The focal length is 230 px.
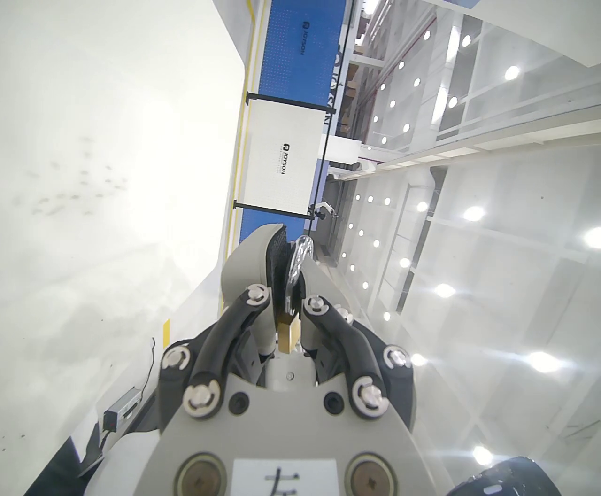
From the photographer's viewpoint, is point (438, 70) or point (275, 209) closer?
point (275, 209)

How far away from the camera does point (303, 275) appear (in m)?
0.114

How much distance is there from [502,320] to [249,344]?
4941 millimetres

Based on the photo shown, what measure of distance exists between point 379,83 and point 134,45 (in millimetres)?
8554

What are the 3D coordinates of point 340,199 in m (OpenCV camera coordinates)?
(1.741, -1.751, 8.126)

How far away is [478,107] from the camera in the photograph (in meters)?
3.823

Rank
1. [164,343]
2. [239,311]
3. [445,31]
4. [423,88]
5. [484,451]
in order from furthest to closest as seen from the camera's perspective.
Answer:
[423,88] > [445,31] > [484,451] > [164,343] > [239,311]

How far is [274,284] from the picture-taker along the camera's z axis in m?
0.113

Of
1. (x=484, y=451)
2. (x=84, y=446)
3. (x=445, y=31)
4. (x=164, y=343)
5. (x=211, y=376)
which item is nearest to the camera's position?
(x=211, y=376)

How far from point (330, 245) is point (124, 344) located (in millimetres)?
8040

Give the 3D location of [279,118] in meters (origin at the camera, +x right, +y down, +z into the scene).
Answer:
(-0.166, -1.710, 2.923)

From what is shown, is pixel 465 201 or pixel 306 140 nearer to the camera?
pixel 306 140

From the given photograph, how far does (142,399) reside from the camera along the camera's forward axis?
1.570 m

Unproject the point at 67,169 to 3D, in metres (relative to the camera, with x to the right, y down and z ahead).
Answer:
(-0.197, -0.069, 0.183)

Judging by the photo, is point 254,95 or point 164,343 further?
point 254,95

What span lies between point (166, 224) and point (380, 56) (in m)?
8.907

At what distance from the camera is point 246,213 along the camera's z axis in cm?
331.1

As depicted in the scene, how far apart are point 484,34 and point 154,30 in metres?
6.183

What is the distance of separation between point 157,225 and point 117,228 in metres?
0.086

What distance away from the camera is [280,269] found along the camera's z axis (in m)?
0.119

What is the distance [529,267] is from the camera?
3186 mm

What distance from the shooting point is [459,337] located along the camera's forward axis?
404.8cm

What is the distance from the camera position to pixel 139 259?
32.4 centimetres
